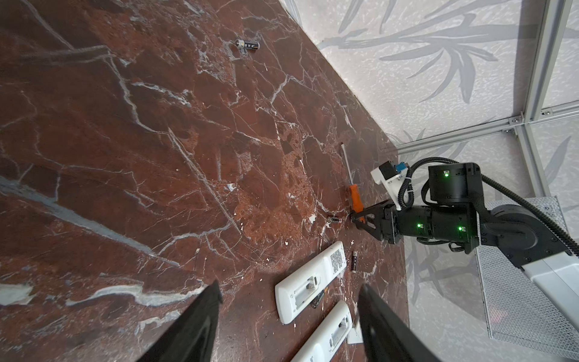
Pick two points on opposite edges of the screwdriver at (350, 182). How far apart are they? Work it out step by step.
Actual size ≈ 15.9 cm
Opposite edges: (340, 143), (359, 211)
Size in pixels = √((359 - 340)² + (211 - 143)²) = 71 px
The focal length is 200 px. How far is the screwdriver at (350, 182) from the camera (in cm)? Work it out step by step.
Depth = focal length × actual size / size in pixels = 200 × 15.9 / 71 = 44.8 cm
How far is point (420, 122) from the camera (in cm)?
75.7
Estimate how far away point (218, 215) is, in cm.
24.4
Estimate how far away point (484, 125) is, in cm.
72.2
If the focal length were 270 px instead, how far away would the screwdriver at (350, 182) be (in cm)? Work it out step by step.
Depth = focal length × actual size / size in pixels = 270 × 15.9 / 71 = 60.5 cm
